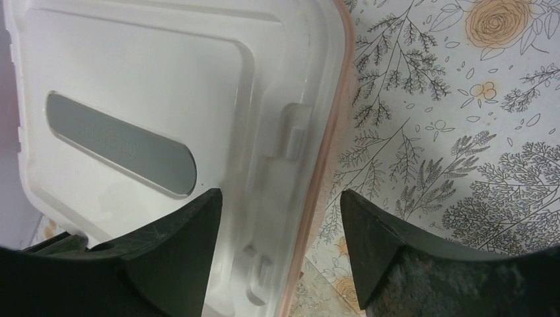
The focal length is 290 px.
Prompt: Which half of the picture would contain the part of the floral-print table cover at <450, 158>, left or right, after a flip that keeps the top and bottom edges where they are?
Response: left

Prompt: Of the two upright gridlines in a rule-of-thirds overlay, which one, right or left, is closer to the floral-print table cover at <450, 158>?
Response: right

Prompt: If this image were displayed normally, would the lid at <175, 89> show up on the left or right half?
Response: left

